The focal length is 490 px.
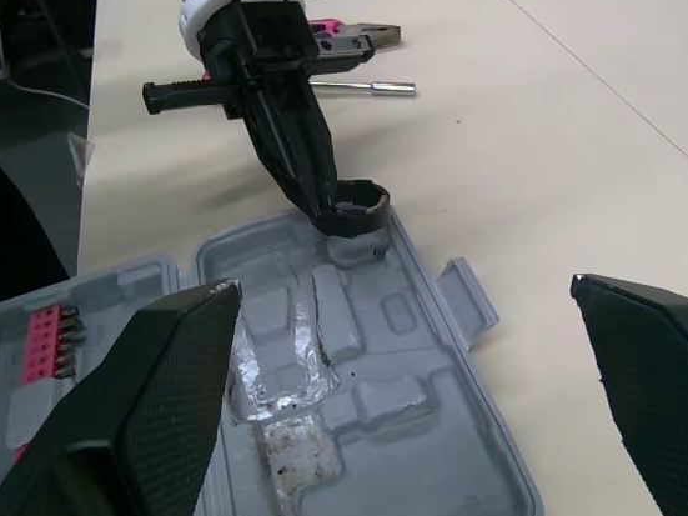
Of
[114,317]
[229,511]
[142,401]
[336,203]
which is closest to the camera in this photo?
[142,401]

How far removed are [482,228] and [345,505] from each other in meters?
0.172

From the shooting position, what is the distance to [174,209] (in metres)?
0.368

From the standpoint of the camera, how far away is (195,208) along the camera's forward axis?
366 millimetres

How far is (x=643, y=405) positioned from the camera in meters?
0.077

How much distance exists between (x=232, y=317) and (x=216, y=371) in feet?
0.039

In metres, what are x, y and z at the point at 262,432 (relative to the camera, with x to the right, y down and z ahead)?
(-0.037, 0.080, 0.228)

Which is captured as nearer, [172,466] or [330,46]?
[172,466]

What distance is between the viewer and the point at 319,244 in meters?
0.291

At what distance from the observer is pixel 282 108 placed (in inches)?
9.43

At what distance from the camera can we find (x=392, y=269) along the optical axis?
0.272 m

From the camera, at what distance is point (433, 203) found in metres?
0.313

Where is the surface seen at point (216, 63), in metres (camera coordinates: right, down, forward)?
(-0.061, -0.094, 0.235)

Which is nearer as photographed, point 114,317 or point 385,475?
point 385,475

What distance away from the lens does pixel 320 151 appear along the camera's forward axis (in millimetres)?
240

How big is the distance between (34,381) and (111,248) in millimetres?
107

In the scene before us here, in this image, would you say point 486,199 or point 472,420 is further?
point 486,199

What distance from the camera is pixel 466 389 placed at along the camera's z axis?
225 millimetres

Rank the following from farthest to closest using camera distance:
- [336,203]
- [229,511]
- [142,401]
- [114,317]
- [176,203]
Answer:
1. [176,203]
2. [114,317]
3. [336,203]
4. [229,511]
5. [142,401]

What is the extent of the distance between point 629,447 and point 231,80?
22.3cm

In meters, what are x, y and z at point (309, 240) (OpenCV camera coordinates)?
(-0.020, -0.011, 0.294)

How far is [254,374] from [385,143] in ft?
0.625

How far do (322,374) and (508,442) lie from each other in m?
0.092
